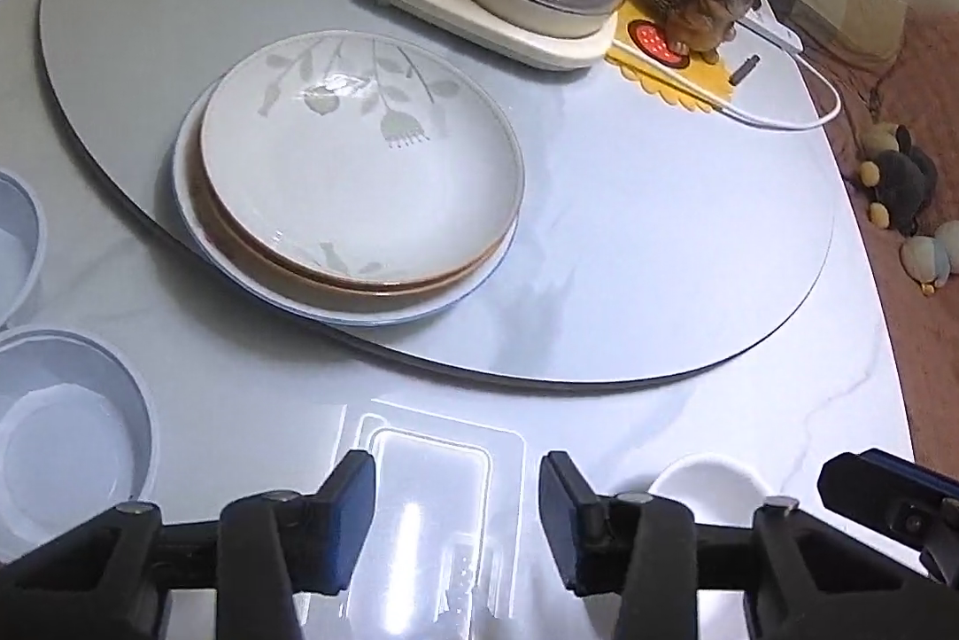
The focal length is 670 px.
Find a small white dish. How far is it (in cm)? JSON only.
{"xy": [359, 157], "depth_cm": 38.7}
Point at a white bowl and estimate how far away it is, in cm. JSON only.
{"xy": [43, 425], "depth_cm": 29.7}
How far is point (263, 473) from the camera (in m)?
0.328
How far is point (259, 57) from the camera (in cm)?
36.2
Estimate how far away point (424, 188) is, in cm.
39.0
